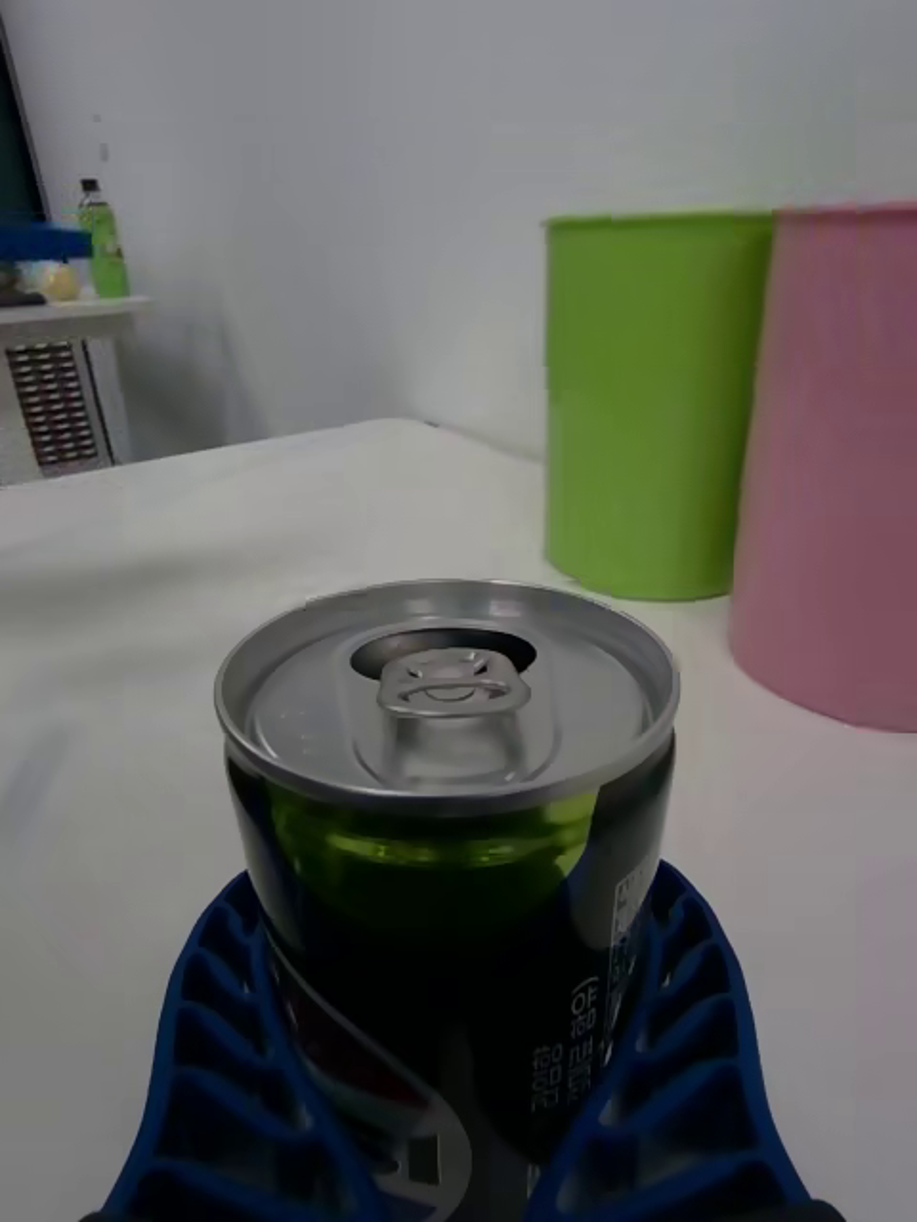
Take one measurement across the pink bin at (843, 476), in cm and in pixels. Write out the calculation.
Physical size ≈ 21.9 cm
Edge pixels: (823, 209), (823, 715)
Size in the image = 715 - 209 = 506 px
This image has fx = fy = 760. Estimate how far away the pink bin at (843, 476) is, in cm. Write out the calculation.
Distance = focal length × physical size / size in the image = 760 × 21.9 / 506 = 32.9 cm
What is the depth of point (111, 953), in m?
0.25
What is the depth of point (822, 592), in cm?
33.8
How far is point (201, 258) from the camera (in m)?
1.47
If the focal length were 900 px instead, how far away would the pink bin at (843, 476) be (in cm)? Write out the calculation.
Distance = focal length × physical size / size in the image = 900 × 21.9 / 506 = 39.0 cm
